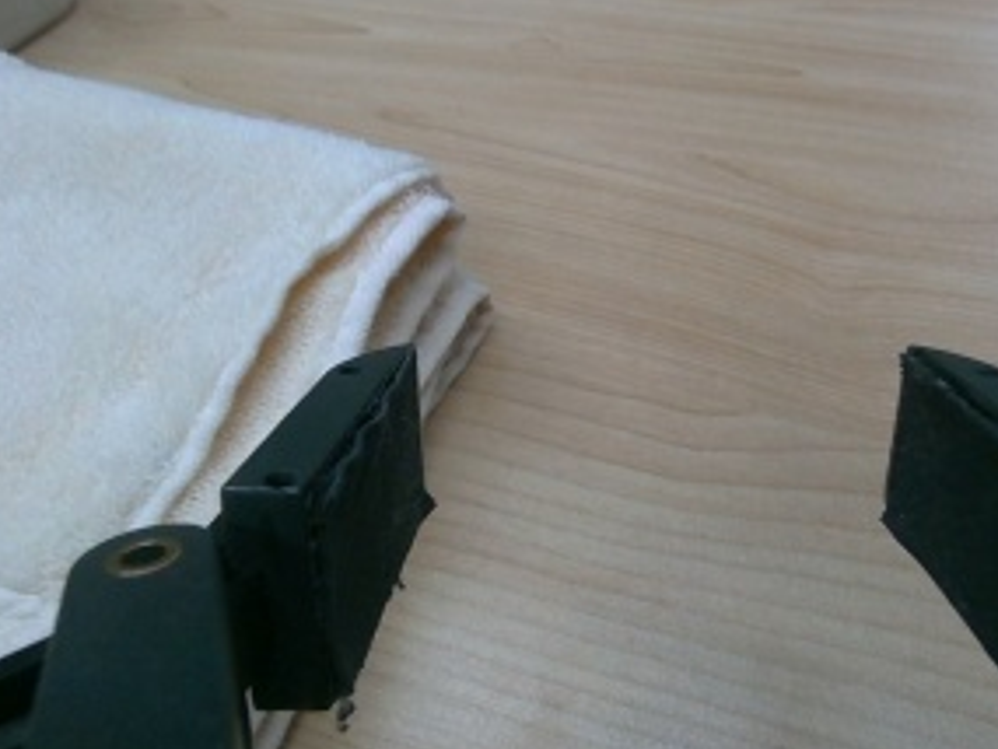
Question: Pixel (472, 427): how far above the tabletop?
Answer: Its height is 0.0 cm.

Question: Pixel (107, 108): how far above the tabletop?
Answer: It's 5.7 cm up.

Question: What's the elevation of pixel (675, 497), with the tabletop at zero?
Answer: Its height is 0.0 cm.

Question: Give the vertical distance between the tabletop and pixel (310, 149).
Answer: It's 5.2 cm up.

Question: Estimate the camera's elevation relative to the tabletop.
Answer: The camera is at 15.0 cm.

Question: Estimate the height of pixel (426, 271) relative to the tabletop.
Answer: It's 3.6 cm up.

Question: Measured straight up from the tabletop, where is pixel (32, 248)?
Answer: It's 4.8 cm up.

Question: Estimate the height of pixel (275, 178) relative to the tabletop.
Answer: It's 5.1 cm up.

